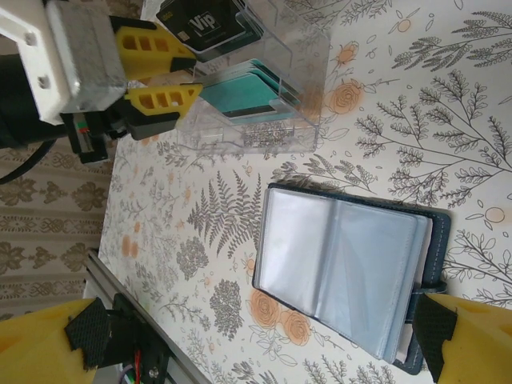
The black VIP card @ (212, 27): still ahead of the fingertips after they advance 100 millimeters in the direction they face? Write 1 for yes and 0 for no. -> 1
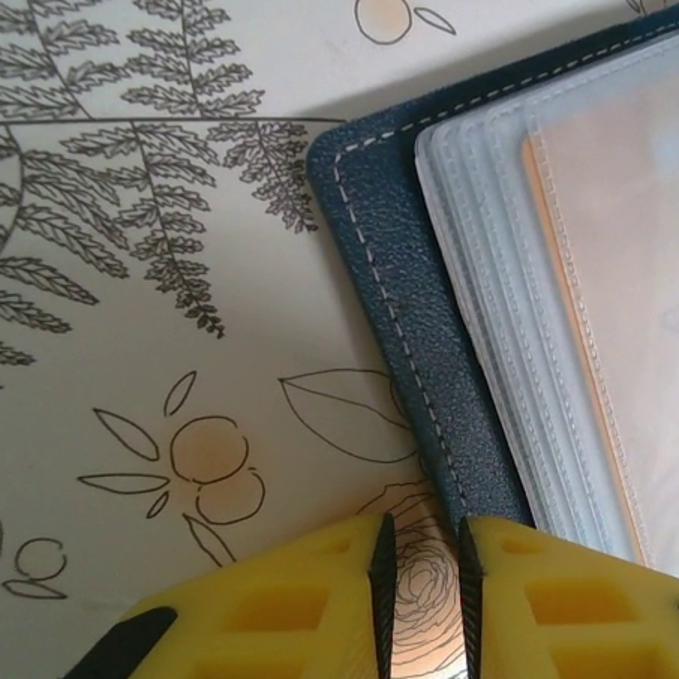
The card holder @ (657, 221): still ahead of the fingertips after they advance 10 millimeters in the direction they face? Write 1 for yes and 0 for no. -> 1
